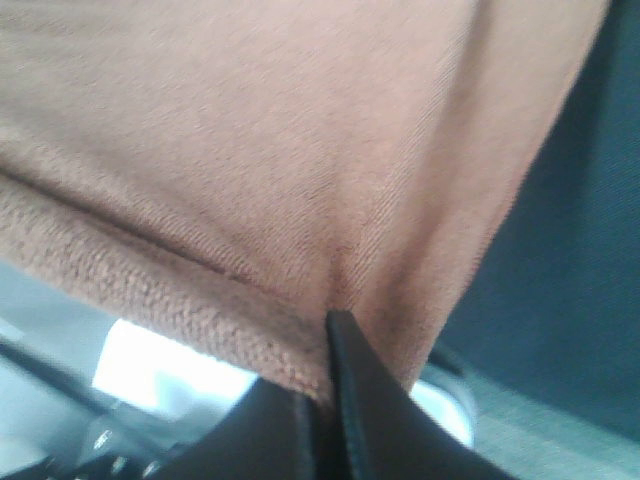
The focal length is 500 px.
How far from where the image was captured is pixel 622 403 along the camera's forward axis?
1.035 ft

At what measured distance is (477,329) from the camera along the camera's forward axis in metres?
0.350

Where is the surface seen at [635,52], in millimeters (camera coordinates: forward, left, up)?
(315, -197, 106)

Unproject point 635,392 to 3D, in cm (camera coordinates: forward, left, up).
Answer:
(31.2, -19.5, -10.5)

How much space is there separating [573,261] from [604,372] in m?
0.071

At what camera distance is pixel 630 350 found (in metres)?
0.314

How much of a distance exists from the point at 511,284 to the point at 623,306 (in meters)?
0.066

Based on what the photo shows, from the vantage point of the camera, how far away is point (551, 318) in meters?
0.332

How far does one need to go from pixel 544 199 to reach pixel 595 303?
0.073 metres

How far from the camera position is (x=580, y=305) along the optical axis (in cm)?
32.6

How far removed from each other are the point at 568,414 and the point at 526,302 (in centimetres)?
7.8

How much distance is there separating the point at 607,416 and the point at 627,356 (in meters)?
0.041

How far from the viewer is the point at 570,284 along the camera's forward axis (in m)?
0.329

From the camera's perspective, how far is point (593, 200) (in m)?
0.327

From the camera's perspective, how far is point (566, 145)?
333mm

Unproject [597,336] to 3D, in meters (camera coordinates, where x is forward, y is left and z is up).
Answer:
(0.321, -0.176, -0.072)

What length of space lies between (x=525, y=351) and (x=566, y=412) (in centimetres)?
4.7

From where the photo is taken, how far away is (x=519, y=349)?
1.110 ft
